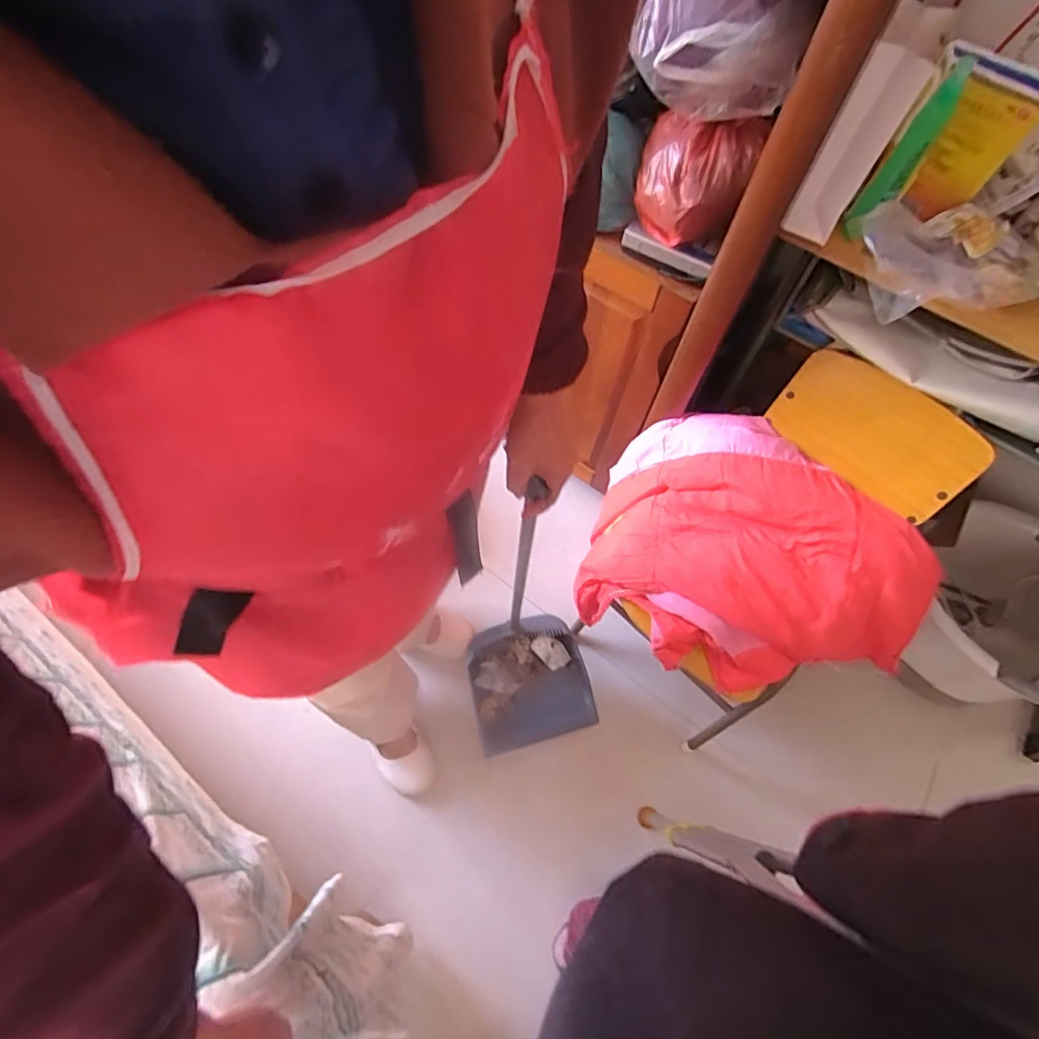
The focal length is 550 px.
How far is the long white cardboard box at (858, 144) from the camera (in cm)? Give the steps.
Opposite edges: (910, 49), (803, 239)
True size ≈ 26.0 cm
Apparent size = √((910 − 803)² + (239 − 49)²) = 218 px
Depth = focal length × true size / apparent size = 550 × 26.0 / 218 = 65.6 cm
